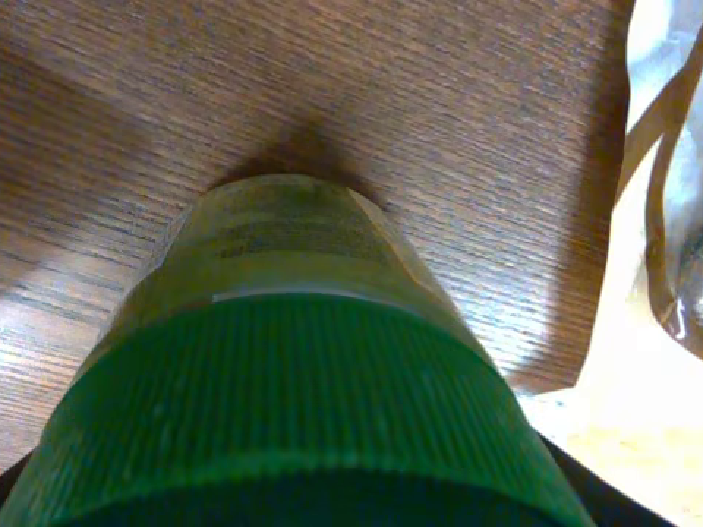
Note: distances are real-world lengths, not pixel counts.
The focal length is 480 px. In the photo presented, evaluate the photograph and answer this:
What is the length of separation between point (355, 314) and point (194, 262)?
28 mm

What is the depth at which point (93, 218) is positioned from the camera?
0.11m

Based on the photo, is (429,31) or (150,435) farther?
(429,31)

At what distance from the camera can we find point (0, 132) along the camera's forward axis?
0.10 meters

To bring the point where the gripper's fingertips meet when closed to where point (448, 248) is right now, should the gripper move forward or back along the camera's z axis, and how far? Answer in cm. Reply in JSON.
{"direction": "forward", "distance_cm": 2.8}

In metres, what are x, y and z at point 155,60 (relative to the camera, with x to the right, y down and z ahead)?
(-0.041, -0.042, 0.095)

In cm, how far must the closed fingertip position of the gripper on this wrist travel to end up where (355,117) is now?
6.8

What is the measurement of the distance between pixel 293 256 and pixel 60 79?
68mm

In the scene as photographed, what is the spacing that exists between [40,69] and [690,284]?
0.15 m

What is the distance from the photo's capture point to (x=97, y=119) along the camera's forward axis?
9.8 centimetres

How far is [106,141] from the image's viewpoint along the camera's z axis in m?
0.10

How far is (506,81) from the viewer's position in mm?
108

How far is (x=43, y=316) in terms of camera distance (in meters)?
0.11

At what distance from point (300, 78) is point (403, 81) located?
0.88 inches

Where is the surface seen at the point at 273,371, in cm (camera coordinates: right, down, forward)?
(-0.9, 1.2, 5.1)

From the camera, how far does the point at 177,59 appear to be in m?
0.10

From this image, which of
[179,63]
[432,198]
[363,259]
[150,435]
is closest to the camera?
[150,435]

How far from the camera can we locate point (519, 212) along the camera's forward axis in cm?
12.1

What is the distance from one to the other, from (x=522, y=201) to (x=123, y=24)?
0.10 m

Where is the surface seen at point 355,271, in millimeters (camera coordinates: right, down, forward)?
(0, 1, 70)

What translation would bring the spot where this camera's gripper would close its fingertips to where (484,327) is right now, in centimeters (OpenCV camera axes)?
(4.5, -1.7, 3.9)

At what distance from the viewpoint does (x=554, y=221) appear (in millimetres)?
124

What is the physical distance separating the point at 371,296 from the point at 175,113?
6.5 cm

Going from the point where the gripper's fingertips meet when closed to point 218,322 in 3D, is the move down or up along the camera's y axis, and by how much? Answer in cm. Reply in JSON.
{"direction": "up", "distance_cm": 2.7}

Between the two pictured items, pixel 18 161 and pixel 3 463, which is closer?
pixel 18 161

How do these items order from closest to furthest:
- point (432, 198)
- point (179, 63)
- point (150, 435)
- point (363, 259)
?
point (150, 435), point (363, 259), point (179, 63), point (432, 198)

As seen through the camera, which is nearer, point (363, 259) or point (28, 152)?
point (363, 259)
